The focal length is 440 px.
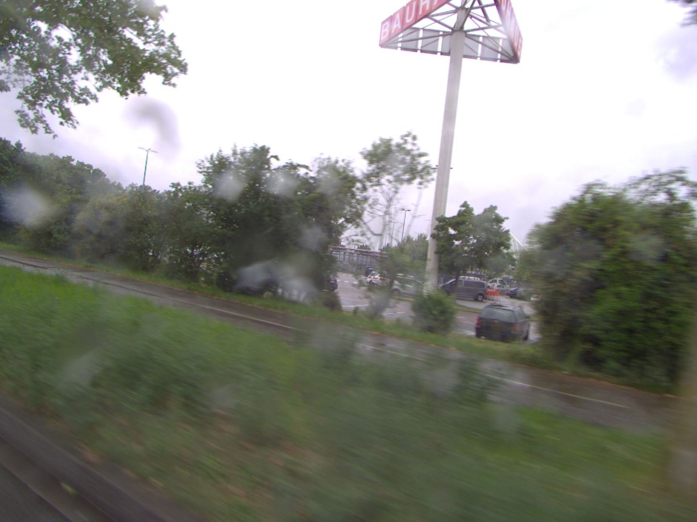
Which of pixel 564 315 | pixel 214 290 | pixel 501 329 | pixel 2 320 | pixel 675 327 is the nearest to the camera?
pixel 2 320

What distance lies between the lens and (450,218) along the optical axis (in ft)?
97.4

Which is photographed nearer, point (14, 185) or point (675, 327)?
point (675, 327)

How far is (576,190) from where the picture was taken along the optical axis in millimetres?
9464

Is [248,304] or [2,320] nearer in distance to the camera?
[2,320]

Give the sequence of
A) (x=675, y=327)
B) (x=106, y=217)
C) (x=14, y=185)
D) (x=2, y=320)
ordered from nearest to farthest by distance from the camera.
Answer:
(x=2, y=320) < (x=675, y=327) < (x=106, y=217) < (x=14, y=185)

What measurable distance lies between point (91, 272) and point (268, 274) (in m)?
6.81

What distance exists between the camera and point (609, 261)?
8.41m

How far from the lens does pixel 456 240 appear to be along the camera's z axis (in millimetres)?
29556

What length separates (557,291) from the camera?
30.3 ft

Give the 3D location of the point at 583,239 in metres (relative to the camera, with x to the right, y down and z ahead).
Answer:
(4.88, -0.43, 9.13)

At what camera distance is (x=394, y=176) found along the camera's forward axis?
12240 millimetres

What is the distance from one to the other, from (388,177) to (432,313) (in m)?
3.64

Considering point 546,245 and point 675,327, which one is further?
point 546,245

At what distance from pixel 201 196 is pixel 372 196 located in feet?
20.9

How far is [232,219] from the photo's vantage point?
586 inches

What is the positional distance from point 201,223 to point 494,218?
68.3ft

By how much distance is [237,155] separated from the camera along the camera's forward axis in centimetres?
1487

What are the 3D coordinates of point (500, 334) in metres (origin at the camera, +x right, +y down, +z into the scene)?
(5.59, 2.59, 16.09)

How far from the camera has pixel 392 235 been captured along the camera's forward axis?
1292 cm

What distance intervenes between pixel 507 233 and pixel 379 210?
68.6ft

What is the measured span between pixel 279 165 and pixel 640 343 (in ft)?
36.5

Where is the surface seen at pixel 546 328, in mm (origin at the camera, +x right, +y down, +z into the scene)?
(4365, 1437, 9692)
